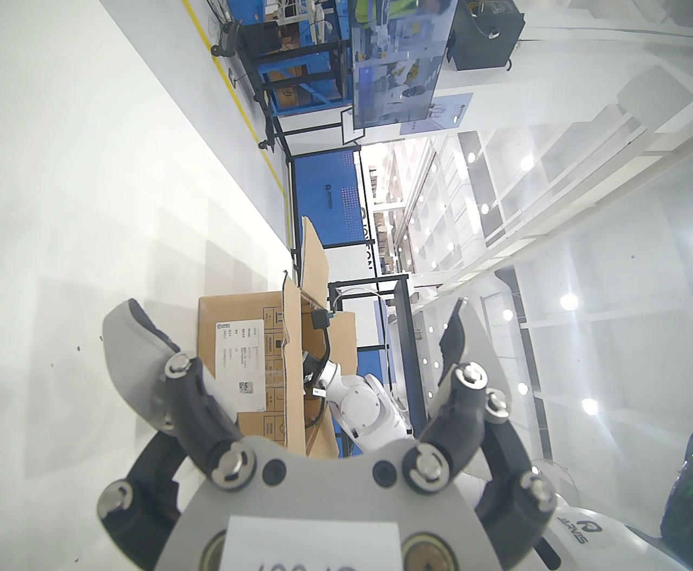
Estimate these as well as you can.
Relative to the camera, the spot at pixel (472,39) is deeper than the spot at pixel (405,308) by 1385 millimeters.
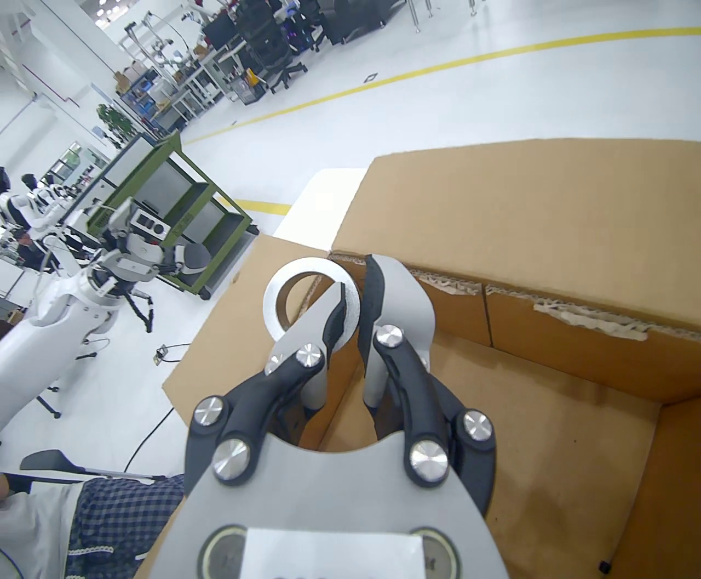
Relative to the camera, the spot at pixel (101,152) is deeper than the spot at pixel (556,16) by 3348 millimeters.
